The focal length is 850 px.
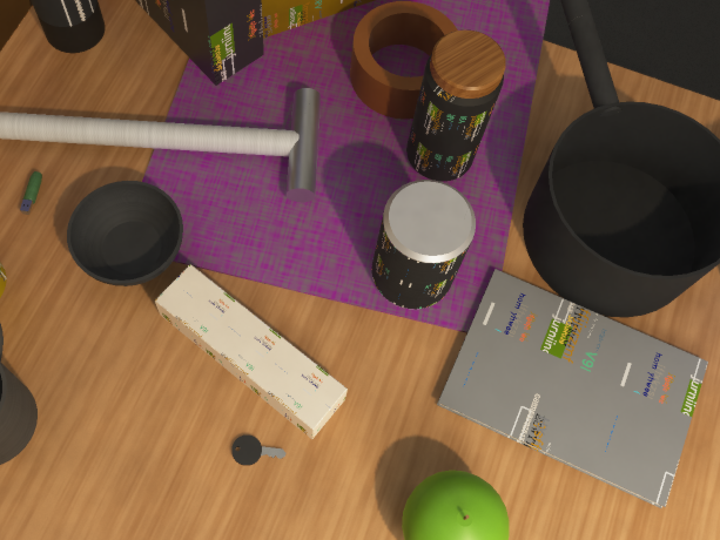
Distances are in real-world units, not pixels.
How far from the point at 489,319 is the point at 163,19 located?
43.4cm

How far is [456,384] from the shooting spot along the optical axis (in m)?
0.72

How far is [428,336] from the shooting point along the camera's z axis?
2.463ft

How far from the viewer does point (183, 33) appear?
2.673 ft

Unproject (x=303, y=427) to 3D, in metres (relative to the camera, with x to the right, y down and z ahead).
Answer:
(-0.046, 0.130, 0.692)

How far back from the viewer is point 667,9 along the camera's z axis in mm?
1891

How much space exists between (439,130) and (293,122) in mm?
151

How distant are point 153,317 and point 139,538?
186 mm

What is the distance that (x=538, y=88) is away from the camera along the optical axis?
86.7cm

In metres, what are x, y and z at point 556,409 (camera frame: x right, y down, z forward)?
(0.166, 0.118, 0.721)

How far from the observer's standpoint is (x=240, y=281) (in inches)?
29.84

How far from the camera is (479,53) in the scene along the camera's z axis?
68.9 centimetres

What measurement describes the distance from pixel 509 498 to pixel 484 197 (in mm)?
279

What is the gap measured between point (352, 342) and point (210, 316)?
0.13 metres

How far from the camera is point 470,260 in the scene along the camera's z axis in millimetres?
781

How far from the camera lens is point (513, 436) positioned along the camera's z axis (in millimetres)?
708

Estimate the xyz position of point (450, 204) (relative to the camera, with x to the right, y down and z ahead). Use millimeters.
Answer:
(72, -52, 676)

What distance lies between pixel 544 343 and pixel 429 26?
33.1 cm
